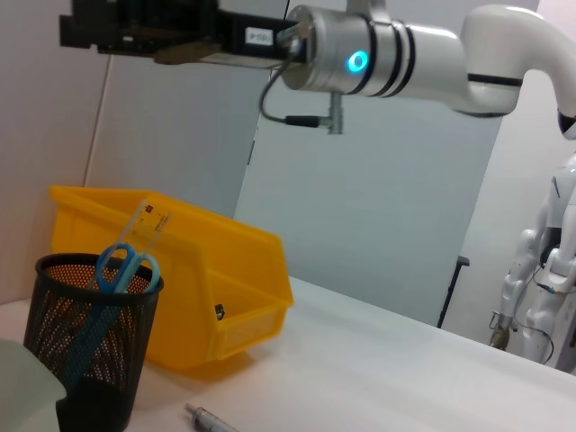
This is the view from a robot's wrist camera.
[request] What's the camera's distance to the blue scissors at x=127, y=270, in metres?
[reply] roughly 0.383 metres
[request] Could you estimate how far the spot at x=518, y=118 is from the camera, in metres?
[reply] roughly 2.391 metres
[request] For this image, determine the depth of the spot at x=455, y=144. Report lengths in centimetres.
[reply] roughly 92.7 centimetres
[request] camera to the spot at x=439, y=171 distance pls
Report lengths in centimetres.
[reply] roughly 93.4 centimetres
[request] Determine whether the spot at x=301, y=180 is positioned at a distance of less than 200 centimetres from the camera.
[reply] yep
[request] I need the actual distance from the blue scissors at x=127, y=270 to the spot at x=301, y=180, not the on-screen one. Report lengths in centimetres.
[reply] roughly 59.6 centimetres
